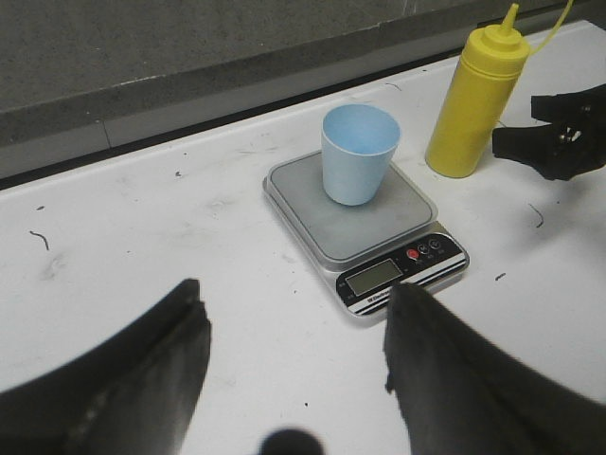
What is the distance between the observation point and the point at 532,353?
0.42 meters

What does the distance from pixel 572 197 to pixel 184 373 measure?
58.4 cm

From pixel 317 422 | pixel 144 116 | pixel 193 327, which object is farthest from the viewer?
pixel 144 116

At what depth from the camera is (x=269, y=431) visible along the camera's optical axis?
366 millimetres

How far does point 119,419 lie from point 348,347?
1.192 ft

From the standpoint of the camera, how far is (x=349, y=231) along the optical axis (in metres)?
0.46

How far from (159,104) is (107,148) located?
86mm

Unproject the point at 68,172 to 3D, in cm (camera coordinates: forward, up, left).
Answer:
(54.0, 4.0, 27.1)

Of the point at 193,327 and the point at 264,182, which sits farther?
the point at 264,182

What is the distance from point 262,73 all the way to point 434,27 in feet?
0.93

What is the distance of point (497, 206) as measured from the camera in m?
0.55

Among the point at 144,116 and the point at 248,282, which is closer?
the point at 248,282

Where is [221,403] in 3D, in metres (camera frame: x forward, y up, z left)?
(0.379, -0.159, 0.067)

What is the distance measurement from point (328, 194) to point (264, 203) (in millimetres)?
80

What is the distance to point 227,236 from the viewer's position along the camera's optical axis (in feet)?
1.61

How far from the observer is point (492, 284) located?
1.548ft

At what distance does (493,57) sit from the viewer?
456mm

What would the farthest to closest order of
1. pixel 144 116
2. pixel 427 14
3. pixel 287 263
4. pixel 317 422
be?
pixel 427 14 → pixel 144 116 → pixel 287 263 → pixel 317 422

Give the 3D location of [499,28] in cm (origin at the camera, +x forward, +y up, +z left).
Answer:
(47.9, 18.1, -20.0)

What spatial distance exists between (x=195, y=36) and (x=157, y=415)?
55.9 centimetres

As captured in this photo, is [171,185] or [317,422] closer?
[317,422]

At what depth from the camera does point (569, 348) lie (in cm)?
43.0

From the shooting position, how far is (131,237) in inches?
19.05
